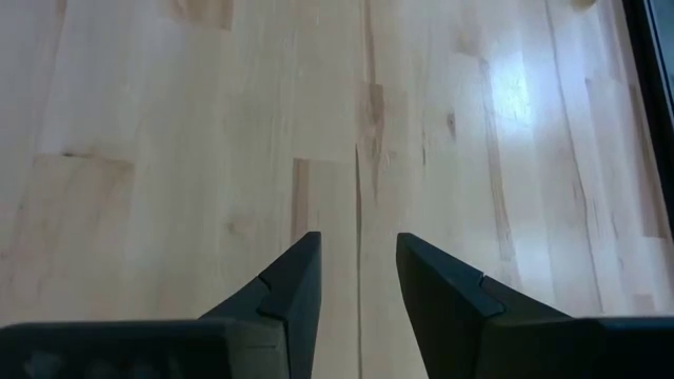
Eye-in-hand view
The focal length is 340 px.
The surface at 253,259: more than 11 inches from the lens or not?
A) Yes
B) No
B
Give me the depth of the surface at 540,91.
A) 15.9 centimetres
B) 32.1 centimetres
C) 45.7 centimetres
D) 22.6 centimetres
B
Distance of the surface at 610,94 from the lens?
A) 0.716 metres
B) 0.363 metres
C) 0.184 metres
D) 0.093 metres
B
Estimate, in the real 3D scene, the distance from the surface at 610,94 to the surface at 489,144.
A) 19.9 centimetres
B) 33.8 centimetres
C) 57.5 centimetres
A
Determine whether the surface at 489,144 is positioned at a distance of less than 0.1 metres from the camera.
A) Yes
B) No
B
